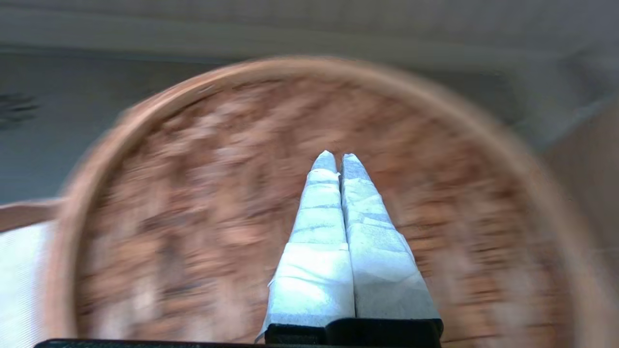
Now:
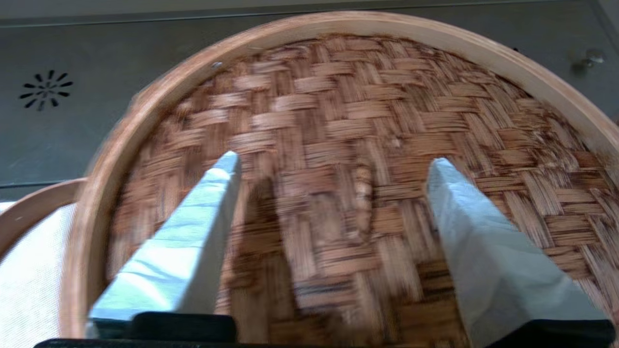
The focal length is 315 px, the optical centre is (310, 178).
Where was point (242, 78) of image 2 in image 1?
[227, 103]
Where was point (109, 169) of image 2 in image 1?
[96, 171]
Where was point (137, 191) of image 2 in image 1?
[120, 193]
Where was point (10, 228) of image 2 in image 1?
out of view
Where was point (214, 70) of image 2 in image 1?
[202, 94]
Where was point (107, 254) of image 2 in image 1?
[85, 248]
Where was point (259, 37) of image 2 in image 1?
[244, 72]
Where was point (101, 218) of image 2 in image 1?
[86, 214]
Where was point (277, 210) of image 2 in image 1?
[256, 212]
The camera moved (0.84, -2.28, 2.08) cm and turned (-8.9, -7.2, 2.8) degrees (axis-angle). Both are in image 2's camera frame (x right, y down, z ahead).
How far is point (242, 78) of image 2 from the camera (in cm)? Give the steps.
Same point in image 1: (227, 103)
Lens distortion: small
With the camera's turn undone = (227, 103) rotated by (8.9, 7.2, -2.8) degrees = (260, 55)
Disparity in y = 55 - 78 = -23 px
Pixels from centre = 55 - 178 = -123 px
Depth = (focal length * move down - pixels from centre * move ahead) / disparity = (315 * (-2.28) - (-123) * 2.08) / (-23) = (-718.2 - (-255.84)) / (-23) = -462.36 / (-23) = 20.1 cm
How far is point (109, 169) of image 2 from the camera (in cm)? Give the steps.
Same point in image 1: (96, 171)
Lens distortion: small
With the camera's turn undone = (96, 171) rotated by (8.9, 7.2, -2.8) degrees = (146, 133)
Disparity in x = 146 - 109 = 37 px
Pixels from centre = 146 - 310 = -164 px
Depth = (focal length * move right - pixels from centre * move ahead) / disparity = (315 * 0.84 - (-164) * 2.08) / 37 = (264.6 - (-341.12)) / 37 = 605.72 / 37 = 16.4 cm
